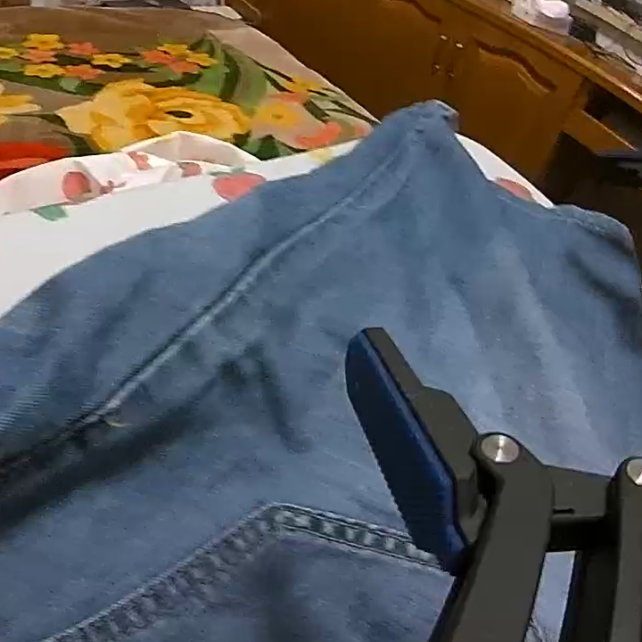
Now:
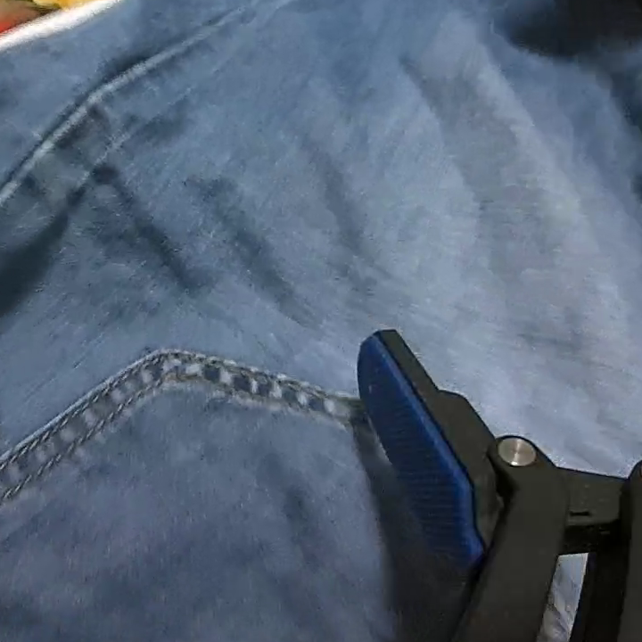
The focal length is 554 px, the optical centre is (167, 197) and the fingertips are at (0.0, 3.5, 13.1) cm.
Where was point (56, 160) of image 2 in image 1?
[214, 332]
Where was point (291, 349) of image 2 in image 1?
[379, 504]
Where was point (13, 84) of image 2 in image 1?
[169, 257]
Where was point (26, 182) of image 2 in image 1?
[186, 346]
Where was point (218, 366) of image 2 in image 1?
[321, 518]
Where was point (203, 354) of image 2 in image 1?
[309, 508]
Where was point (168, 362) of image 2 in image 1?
[280, 514]
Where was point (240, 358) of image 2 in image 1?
[338, 511]
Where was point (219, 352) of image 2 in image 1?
[322, 507]
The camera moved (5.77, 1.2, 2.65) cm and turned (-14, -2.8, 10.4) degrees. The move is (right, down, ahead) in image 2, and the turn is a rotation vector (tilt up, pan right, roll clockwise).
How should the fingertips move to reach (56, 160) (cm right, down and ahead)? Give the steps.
Match in image 1: (214, 332)
Lens distortion: small
With the camera's turn undone = (214, 332) rotated by (14, 2.8, -10.4) degrees = (251, 182)
Disparity in x = 251 - 56 = 195 px
Pixels from centre = 251 - 167 = 84 px
Depth = (focal length × move right - pixels from centre × move ahead) / disparity = (554 × 5.77 - 84 × 2.65) / 195 = (3196.58 - 222.6) / 195 = 2973.98 / 195 = 15.3 cm
Right of the camera = (x - centre x) × depth / focal length = (56 - 167) × 15.3 / 554 = -3.1 cm
Down from the camera = (y - centre y) × depth / focal length = (160 - 197) × 15.3 / 554 = -1.0 cm
Offset = (right, down, depth) - fingertips = (-3.1, -1.0, 15.3) - (0.0, 3.5, 13.1) = (-3.1, -4.5, 2.2) cm
Between the fingers? no
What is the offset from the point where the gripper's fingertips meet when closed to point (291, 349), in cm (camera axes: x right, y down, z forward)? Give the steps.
Match in image 1: (379, 504)
Lens distortion: too large to triangulate
Depth by eye ≈ 14.0 cm
Right of the camera ≈ 3.3 cm
Down from the camera ≈ 4.0 cm
Offset = (right, down, depth) - fingertips = (3.3, 4.0, 14.0) - (0.0, 3.5, 13.1) = (3.3, 0.5, 0.9) cm
Between the fingers? maybe
